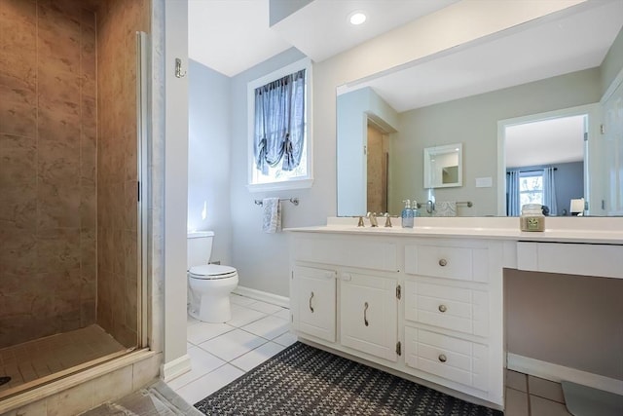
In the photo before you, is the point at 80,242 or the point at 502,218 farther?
the point at 80,242

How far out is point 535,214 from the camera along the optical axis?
1.43 meters

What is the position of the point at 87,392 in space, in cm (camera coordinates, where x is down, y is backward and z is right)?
(83, -129, -102)

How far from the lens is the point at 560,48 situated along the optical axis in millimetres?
1454

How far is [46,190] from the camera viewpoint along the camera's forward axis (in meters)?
1.89

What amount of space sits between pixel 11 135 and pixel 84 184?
0.45 metres

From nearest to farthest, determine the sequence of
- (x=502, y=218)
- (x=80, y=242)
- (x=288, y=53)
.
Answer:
(x=502, y=218) → (x=80, y=242) → (x=288, y=53)

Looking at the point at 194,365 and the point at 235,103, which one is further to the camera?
the point at 235,103

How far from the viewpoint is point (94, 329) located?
200 centimetres

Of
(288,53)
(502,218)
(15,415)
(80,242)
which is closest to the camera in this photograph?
(15,415)

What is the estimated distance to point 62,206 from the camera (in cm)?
195

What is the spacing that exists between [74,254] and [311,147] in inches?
75.3

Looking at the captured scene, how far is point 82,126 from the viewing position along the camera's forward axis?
2020 mm

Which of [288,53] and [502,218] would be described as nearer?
[502,218]

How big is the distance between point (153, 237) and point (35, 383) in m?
0.75

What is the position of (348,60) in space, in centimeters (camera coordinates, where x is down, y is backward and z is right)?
(-112, -215, 28)

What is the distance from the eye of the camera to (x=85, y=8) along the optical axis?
2.04 meters

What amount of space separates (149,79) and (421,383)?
6.97 feet

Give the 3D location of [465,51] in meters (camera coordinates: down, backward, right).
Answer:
(-0.93, -1.69, 0.92)

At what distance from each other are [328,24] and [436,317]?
6.16 ft

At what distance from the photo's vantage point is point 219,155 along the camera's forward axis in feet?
9.86

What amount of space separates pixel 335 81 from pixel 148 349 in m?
2.16

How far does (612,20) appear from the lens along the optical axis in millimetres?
1341
